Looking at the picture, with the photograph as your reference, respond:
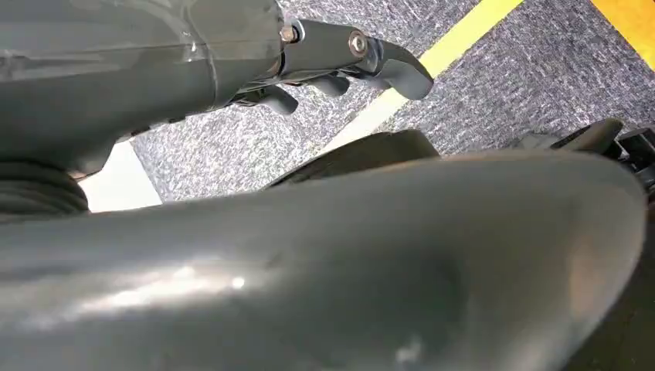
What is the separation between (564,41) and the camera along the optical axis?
290 mm

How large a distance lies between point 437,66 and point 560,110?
0.122 meters

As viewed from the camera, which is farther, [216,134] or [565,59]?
[216,134]

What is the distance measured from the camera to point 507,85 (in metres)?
0.318

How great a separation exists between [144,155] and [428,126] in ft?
1.666

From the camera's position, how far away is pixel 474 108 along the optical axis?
0.336 meters

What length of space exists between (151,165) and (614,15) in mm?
655

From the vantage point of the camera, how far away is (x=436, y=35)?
0.337 metres

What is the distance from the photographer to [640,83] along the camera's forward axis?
10.72 inches

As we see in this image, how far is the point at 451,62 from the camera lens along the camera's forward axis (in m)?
0.337

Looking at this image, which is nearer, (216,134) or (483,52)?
(483,52)

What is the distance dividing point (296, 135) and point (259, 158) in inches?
2.92

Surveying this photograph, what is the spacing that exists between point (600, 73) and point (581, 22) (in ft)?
0.152

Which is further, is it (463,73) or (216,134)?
(216,134)

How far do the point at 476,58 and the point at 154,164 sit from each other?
1.778ft

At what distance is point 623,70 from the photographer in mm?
276

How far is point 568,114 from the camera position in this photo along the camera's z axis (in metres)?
0.300

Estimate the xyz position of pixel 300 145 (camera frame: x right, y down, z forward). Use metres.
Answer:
(-0.042, -0.054, 0.433)

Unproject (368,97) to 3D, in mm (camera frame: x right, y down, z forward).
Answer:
(41, -102, 378)

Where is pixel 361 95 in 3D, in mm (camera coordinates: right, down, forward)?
(33, -106, 381)

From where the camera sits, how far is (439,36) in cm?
33.6
